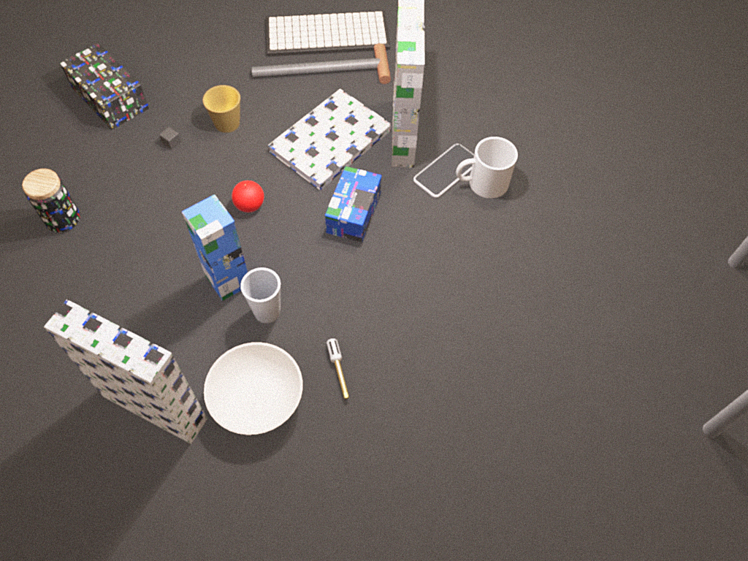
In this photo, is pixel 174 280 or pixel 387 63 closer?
pixel 174 280

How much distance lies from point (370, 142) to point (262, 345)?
0.548 m

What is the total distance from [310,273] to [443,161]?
0.401m

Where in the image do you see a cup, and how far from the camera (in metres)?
(260, 290), 1.373 metres

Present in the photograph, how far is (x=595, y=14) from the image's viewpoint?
184.7cm

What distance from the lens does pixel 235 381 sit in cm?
131.8

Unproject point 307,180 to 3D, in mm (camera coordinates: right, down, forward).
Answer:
(-145, -218, 1562)

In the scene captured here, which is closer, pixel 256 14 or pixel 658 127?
pixel 658 127

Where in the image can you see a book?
(329, 139)

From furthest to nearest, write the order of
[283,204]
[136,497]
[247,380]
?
[283,204] > [247,380] > [136,497]

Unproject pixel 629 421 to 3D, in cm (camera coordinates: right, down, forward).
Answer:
(46.2, 25.4, 129.8)

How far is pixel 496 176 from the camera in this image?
1.482 metres

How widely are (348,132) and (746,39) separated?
105.4 centimetres

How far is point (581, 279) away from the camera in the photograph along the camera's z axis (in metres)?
1.447

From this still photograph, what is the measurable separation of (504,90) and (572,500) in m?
0.955

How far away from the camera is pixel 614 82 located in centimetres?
172.6

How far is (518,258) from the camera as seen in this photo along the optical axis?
1470 millimetres

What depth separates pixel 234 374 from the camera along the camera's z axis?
131.9 centimetres

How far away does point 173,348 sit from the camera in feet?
4.450
